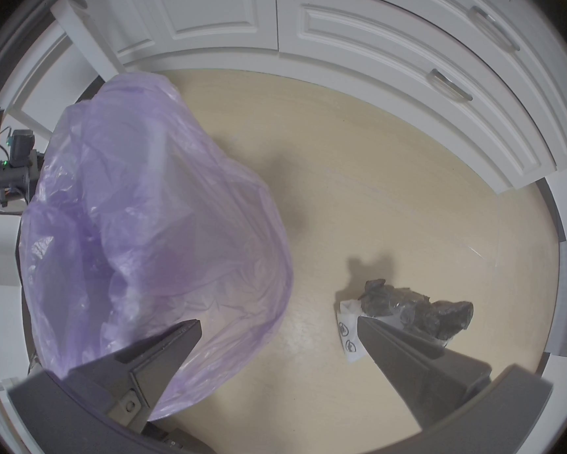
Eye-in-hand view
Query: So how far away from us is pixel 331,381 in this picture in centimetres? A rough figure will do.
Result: Maybe 24 centimeters.
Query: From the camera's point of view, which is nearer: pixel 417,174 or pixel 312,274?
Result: Going with pixel 312,274.
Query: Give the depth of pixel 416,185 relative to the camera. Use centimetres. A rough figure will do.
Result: Roughly 33 centimeters from the viewpoint.
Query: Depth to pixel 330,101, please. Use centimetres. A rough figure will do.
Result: About 38 centimeters.
